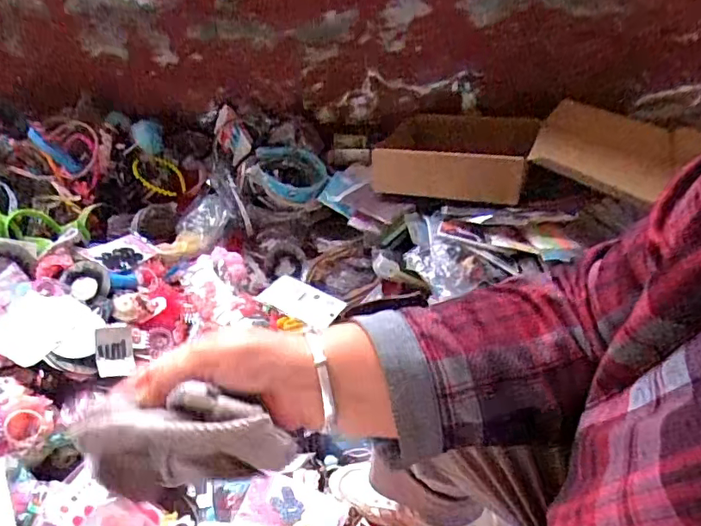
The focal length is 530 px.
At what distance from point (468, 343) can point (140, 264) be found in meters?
0.83

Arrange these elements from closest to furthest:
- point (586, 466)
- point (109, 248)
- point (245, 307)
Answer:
point (586, 466) → point (245, 307) → point (109, 248)

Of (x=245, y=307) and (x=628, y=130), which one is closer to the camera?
(x=245, y=307)

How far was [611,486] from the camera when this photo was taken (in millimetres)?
240

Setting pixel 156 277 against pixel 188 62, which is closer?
pixel 156 277

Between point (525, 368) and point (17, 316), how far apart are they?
2.665ft

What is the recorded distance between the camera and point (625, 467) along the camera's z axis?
0.24 metres

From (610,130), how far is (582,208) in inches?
11.56

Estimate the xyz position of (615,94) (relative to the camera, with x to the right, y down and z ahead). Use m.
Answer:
(0.625, -0.395, 1.364)

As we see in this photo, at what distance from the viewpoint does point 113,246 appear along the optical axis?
3.387 feet

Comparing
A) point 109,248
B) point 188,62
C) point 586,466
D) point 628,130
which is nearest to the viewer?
point 586,466

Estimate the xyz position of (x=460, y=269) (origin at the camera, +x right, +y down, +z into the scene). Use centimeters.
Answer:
(17.7, 1.4, 88.7)

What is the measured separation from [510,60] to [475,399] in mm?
1152

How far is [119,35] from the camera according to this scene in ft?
4.31

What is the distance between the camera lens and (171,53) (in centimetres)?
134.7

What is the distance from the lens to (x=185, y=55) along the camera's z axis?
1.33 m

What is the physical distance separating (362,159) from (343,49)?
0.26 meters

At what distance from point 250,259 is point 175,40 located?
595 millimetres

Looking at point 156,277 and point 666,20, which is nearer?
point 156,277

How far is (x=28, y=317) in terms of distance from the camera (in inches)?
32.24

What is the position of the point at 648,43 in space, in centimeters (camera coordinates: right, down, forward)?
(64.9, -47.7, 127.7)

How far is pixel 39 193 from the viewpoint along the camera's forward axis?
110.9 cm

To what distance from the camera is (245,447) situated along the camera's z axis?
29.3 centimetres
